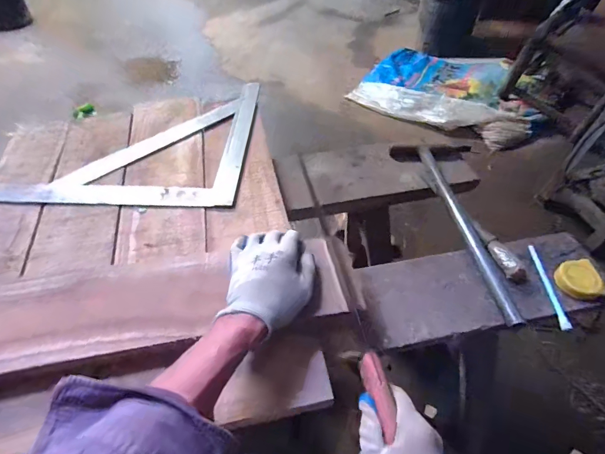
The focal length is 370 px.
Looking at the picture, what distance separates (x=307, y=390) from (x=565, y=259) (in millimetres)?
439

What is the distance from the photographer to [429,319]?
0.512 metres

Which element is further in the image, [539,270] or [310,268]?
[539,270]

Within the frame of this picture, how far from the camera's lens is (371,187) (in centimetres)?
69.4

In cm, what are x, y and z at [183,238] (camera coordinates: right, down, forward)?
(-18.4, 1.8, 56.8)

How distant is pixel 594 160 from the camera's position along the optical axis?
121.5 centimetres

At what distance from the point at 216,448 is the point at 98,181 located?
0.542 m

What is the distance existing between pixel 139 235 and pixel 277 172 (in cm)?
27.1

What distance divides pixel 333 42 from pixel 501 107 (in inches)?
38.00

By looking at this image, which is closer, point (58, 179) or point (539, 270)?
point (539, 270)

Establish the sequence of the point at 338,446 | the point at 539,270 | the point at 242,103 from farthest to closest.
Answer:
the point at 242,103 > the point at 539,270 > the point at 338,446

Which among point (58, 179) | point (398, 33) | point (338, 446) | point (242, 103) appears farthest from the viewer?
point (398, 33)

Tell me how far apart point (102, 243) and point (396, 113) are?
137.1cm

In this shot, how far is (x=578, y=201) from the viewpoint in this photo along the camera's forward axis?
1179 mm

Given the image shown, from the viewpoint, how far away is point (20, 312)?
0.452m

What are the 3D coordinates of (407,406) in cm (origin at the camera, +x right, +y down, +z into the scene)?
(10.3, 17.5, 35.8)

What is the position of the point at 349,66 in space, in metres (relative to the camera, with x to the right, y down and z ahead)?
(0.259, -0.881, 2.011)

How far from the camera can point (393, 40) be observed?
6.438 ft

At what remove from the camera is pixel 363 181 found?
71.1 centimetres

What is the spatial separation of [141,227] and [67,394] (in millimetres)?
324

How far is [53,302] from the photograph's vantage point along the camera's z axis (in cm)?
46.0

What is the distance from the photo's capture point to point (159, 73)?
2042mm

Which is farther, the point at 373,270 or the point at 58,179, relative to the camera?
the point at 58,179
